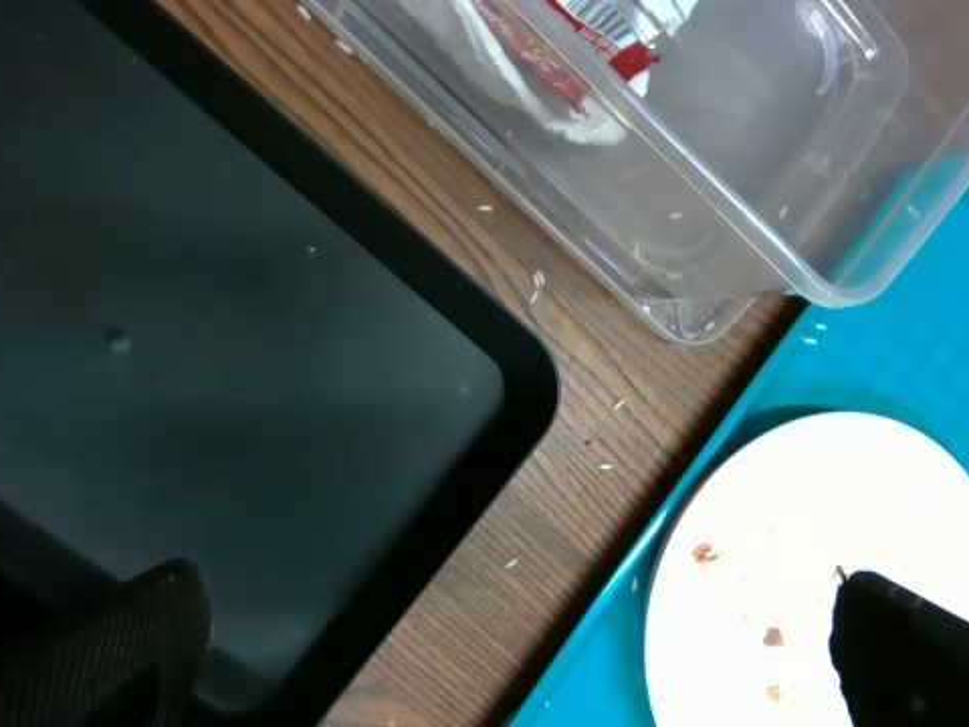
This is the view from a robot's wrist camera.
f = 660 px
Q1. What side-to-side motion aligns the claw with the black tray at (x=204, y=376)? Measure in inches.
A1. Left 4.6 inches

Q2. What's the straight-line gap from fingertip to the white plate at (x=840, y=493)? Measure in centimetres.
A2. 25.7 centimetres

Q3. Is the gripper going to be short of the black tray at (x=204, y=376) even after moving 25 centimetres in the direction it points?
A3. No

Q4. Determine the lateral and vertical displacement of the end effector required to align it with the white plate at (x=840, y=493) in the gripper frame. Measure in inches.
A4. Right 5.8 inches and down 4.5 inches

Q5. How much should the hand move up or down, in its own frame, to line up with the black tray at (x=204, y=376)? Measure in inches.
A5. Down 1.4 inches

